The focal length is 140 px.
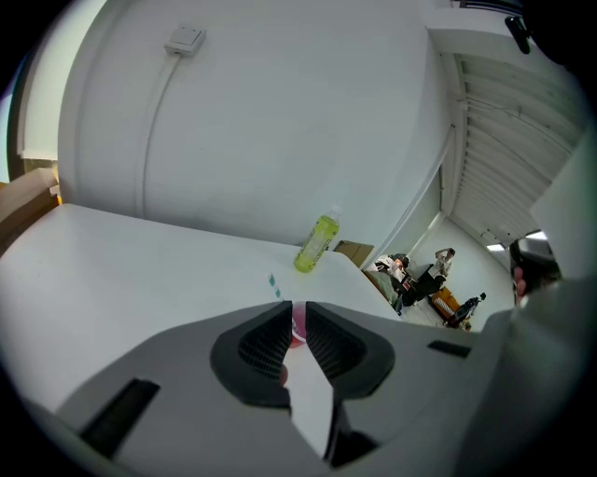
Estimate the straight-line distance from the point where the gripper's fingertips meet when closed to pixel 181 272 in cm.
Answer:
27.0

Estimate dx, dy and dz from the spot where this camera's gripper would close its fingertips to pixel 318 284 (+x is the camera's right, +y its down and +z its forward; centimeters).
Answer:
(5.3, 9.0, 29.3)

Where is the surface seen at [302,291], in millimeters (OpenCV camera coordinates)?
(12, 143, 353)

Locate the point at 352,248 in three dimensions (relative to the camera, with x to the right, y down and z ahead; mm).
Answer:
(427, 92, 1067)

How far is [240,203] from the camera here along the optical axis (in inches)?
18.77

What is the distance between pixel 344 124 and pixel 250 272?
0.619 metres

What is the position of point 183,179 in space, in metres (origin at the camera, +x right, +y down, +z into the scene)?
(-0.341, -0.171, 0.333)

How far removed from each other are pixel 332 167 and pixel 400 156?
1.863ft

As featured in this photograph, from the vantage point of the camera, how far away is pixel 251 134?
0.353 metres

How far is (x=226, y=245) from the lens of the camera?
358 mm

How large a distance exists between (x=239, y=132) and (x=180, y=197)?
266 millimetres

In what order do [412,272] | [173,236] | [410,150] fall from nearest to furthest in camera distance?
[173,236] → [410,150] → [412,272]

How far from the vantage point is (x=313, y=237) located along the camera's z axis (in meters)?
0.369

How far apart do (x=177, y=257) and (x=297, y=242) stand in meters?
0.569

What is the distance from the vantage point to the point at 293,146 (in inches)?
17.11

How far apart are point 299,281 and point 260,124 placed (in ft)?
1.562

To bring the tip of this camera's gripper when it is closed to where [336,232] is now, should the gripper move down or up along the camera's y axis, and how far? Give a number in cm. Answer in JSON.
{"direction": "up", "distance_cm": 6.4}

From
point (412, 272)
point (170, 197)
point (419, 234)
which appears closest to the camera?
point (170, 197)

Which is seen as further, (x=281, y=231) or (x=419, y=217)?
(x=419, y=217)

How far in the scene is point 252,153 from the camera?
39.1 centimetres

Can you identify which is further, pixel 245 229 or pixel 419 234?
pixel 419 234

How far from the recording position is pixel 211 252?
0.311 metres

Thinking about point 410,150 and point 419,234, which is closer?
point 410,150

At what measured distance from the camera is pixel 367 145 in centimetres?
55.9

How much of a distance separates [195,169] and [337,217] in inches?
16.97

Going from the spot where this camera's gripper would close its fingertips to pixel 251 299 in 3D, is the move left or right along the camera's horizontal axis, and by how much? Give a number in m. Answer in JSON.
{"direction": "left", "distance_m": 0.104}

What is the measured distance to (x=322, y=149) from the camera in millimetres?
485
